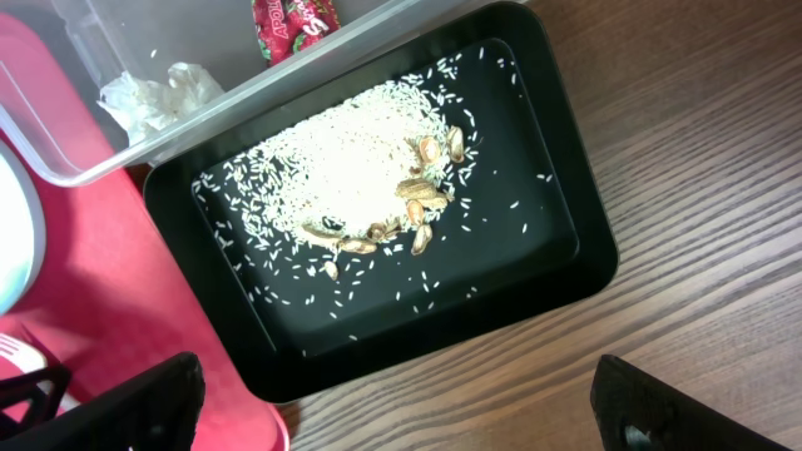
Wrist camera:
**Question:** If the gripper were to line up with the black tray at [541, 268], would it shift left or right?
a) right b) left
**Answer:** a

**Question:** Tool tip moves 10 cm along its heading. Still short of the black tray afterwards?
a) Yes b) No
**Answer:** a

